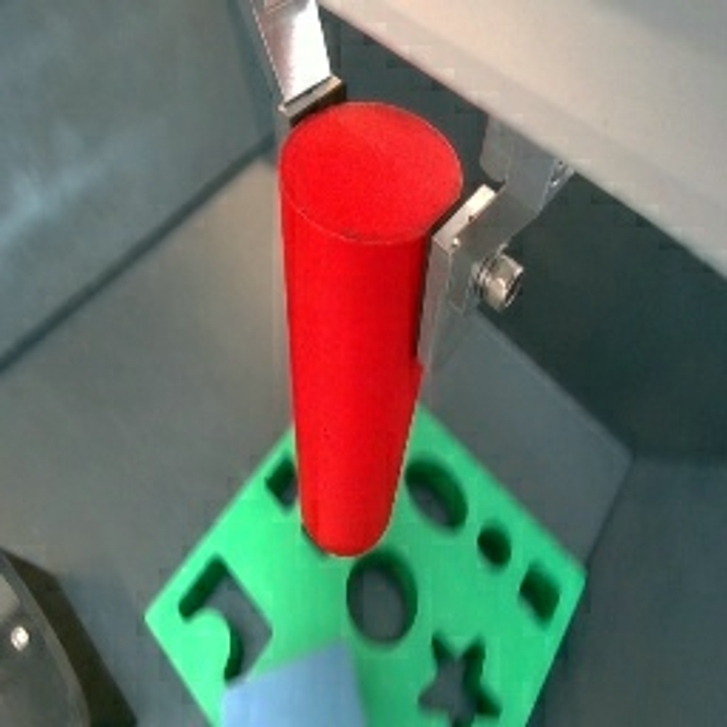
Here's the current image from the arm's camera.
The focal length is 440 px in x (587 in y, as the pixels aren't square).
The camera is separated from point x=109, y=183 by four hundred sixty-six millimetres.
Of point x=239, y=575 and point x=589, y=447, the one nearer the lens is point x=239, y=575.
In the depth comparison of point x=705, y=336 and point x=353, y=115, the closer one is point x=353, y=115.
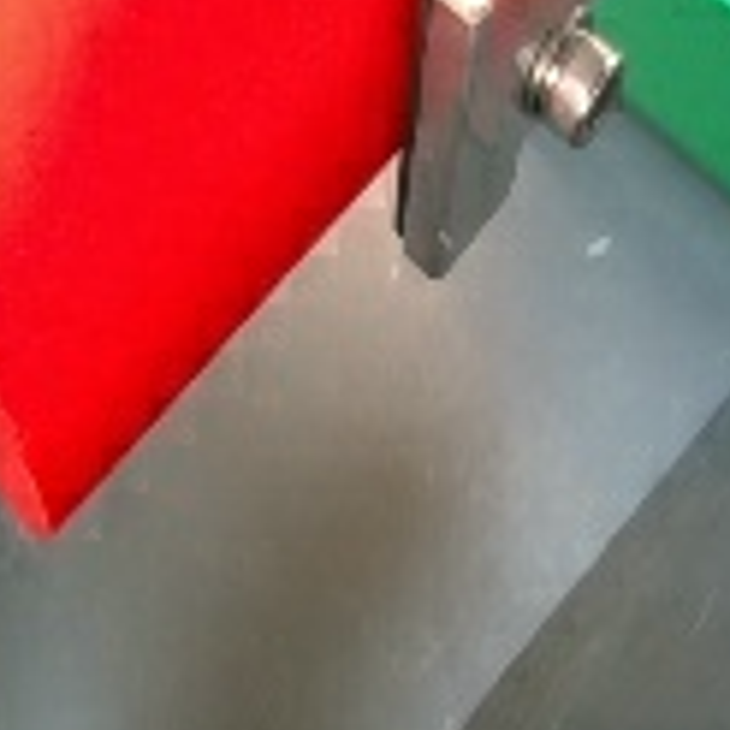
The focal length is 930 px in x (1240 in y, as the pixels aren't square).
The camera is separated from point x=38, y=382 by ninety-one millimetres.
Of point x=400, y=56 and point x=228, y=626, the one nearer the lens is point x=400, y=56.
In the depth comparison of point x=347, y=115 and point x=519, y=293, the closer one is point x=347, y=115.
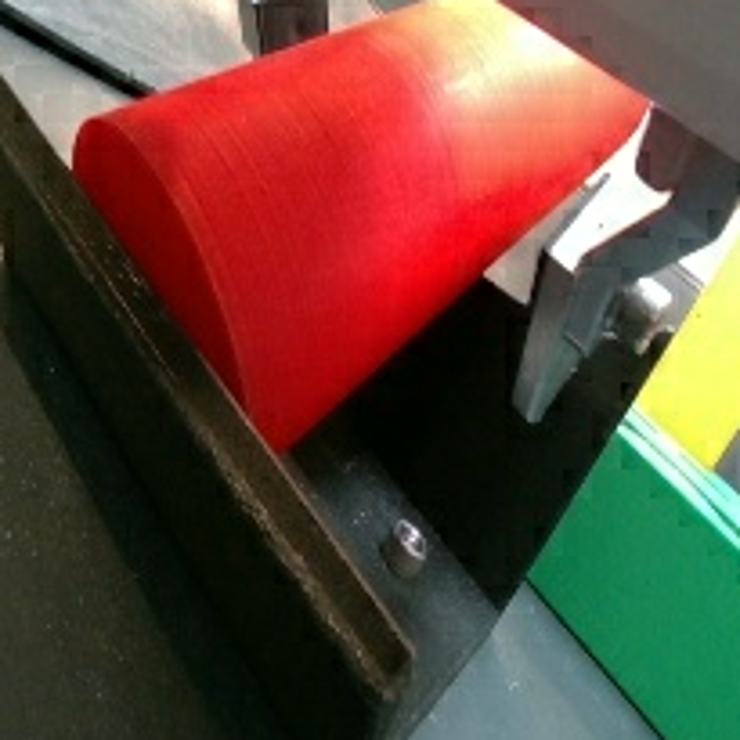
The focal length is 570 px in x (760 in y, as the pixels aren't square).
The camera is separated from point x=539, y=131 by one hundred thirty-six millimetres.
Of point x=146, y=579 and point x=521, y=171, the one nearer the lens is point x=146, y=579.
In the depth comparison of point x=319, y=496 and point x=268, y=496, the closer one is point x=268, y=496.
